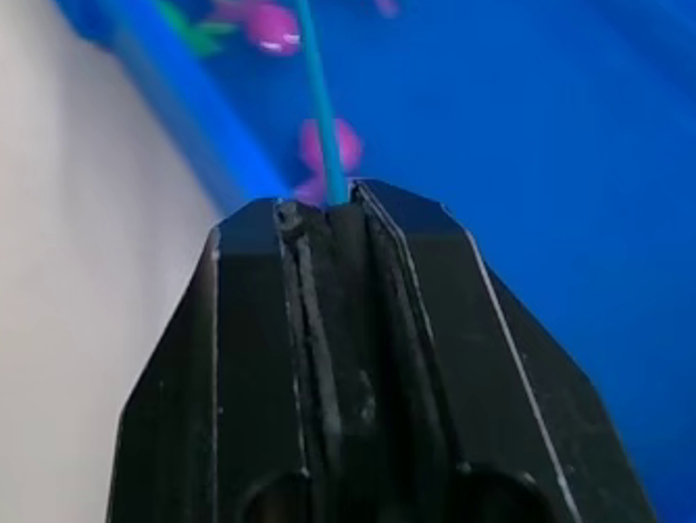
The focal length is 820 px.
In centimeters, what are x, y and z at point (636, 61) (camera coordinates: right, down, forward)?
(10.0, -7.0, 29.1)

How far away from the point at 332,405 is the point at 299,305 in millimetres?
10

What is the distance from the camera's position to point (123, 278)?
0.870 ft

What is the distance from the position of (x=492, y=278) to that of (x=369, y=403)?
16 millimetres

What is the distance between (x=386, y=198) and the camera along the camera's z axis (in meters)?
0.085

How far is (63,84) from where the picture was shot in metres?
0.294

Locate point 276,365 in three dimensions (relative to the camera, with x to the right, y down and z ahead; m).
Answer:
(-0.005, 0.008, 0.062)

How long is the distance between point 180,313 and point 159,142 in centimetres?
22.4

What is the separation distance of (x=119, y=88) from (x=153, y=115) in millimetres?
20

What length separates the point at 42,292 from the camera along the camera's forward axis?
0.263 metres

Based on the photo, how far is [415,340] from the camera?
0.214 ft

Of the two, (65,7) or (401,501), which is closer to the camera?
(401,501)

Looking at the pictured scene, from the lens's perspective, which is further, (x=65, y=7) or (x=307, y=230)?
(x=65, y=7)

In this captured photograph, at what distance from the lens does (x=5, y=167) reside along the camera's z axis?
0.281 metres

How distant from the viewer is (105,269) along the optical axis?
0.875 feet

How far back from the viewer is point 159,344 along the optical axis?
0.068 m

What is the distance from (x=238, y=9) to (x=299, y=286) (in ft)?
0.744

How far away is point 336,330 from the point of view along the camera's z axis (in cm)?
6.9

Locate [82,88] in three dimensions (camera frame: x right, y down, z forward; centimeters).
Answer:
(-9.9, -6.4, 29.3)
